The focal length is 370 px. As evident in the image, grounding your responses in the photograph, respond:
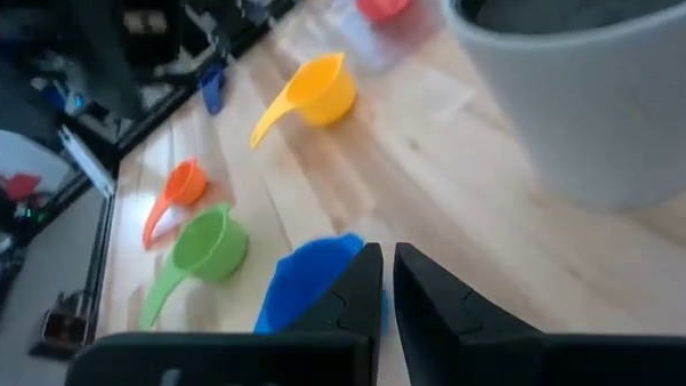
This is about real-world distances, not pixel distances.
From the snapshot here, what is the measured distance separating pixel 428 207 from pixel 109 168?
0.72 m

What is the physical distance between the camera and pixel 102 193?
722mm

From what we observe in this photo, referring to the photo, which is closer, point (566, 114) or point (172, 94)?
point (566, 114)

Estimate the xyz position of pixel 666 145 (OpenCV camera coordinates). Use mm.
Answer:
(145, -21, 161)

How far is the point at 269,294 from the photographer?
0.26 meters

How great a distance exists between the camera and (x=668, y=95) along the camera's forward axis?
0.13 metres

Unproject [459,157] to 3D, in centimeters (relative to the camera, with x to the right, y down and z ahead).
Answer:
(9.5, -2.9, 30.1)

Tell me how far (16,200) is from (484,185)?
3.148 feet

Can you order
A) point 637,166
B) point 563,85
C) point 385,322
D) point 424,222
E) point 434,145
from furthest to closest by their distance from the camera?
point 434,145 > point 424,222 > point 385,322 > point 637,166 > point 563,85

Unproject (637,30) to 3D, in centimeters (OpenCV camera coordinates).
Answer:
(9.1, -5.1, 11.2)

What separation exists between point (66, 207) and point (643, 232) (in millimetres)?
963

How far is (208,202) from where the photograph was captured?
48.2 centimetres

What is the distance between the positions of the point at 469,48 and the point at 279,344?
0.16 meters

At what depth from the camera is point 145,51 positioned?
0.24 m

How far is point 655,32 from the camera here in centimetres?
11.1

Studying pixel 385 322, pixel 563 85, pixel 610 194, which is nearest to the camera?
pixel 563 85

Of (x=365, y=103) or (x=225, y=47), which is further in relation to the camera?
(x=225, y=47)

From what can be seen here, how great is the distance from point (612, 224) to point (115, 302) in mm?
523

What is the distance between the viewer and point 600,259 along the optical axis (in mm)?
202

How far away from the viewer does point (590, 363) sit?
0.03 meters

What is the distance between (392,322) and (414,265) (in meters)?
0.18

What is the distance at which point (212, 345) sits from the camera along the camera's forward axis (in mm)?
34

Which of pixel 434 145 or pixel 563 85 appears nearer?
pixel 563 85
